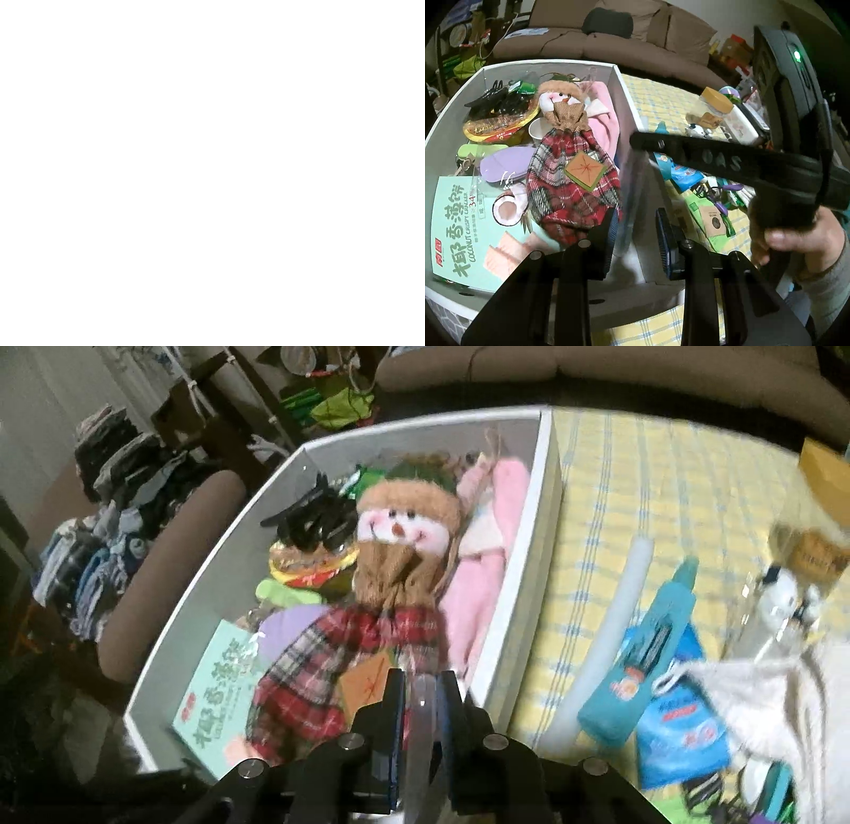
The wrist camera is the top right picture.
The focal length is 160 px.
Q1. What's the spatial distance between the plaid snowman doll at pixel (569, 160) and the pink cloth at pixel (603, 117) (cm)?
A1. About 11.7cm.

Q2. Which is closer to where the photo was taken from, the yellow-lidded jar at pixel (712, 106) or the plaid snowman doll at pixel (569, 160)?
A2. The plaid snowman doll.

Q3. What's the camera's distance to the sofa at pixel (611, 40) (cm)?
A3. About 79.1cm.

Q4. Is it the case that the pink cloth at pixel (603, 117) is closer to the camera than point (745, 54)?
A4. Yes.

Q5. how much deeper in the frame is point (603, 197) than point (765, 230)
Measure in cm.
A5. About 6.6cm.

Q6. Please identify which of point (606, 111) and point (611, 92) is nearest the camera.
A6. Point (606, 111).

